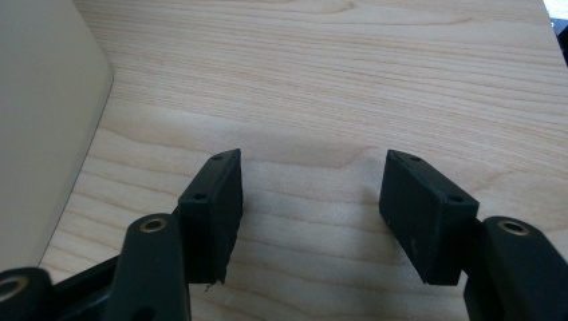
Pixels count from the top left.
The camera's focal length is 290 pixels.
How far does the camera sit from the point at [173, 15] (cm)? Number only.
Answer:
16.7
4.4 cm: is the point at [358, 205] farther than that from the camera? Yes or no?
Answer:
Yes.
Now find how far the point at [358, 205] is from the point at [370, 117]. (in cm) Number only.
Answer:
4.3
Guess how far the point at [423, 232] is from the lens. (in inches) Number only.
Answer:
2.8
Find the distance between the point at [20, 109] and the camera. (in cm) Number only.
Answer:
9.0
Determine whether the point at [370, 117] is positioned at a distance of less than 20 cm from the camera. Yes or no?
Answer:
Yes.
